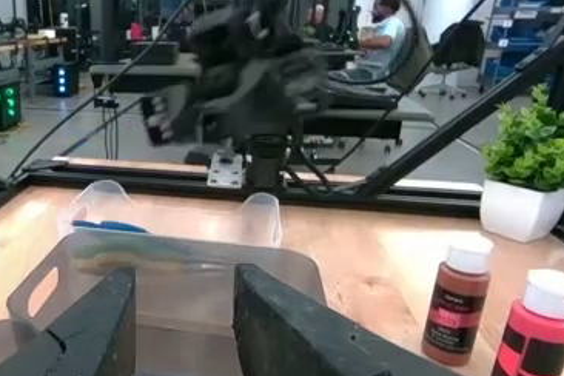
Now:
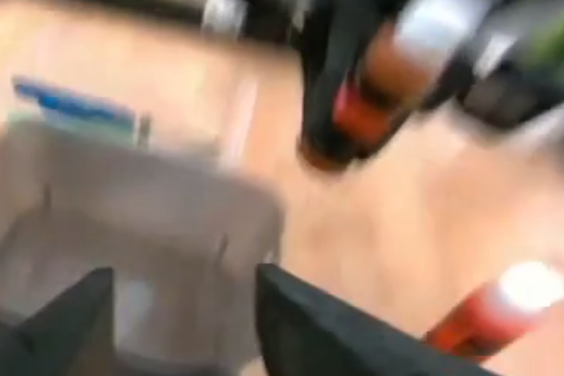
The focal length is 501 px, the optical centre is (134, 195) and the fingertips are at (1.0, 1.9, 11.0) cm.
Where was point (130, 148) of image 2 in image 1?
[168, 237]
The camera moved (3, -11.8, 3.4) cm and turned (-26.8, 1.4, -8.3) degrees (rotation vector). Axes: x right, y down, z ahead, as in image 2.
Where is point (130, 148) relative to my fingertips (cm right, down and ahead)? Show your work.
Match in image 1: (168, 237)
Lens distortion: small
With the camera's turn undone = (168, 237) rotated by (26.8, -1.4, 8.3) degrees = (169, -2)
Parallax in y = -2 - 148 = -150 px
Pixels from centre = -2 - 195 = -197 px
Depth = (focal length * move down - pixels from centre * move ahead) / parallax = (501 * (-11.8) - (-197) * 3.4) / (-150) = (-5911.8 - (-669.8)) / (-150) = -5242 / (-150) = 34.9 cm
Right of the camera = (x - centre x) * depth / focal length = (130 - 134) * 34.9 / 501 = -0.3 cm
Down from the camera = (y - centre y) * depth / focal length = (148 - 195) * 34.9 / 501 = -3.3 cm
From the fingertips = (right, down, depth) - fingertips = (-0.3, -3.3, 34.9) - (1.0, 1.9, 11.0) = (-1.3, -5.2, 23.9) cm
Would the fingertips close on that exact spot? no
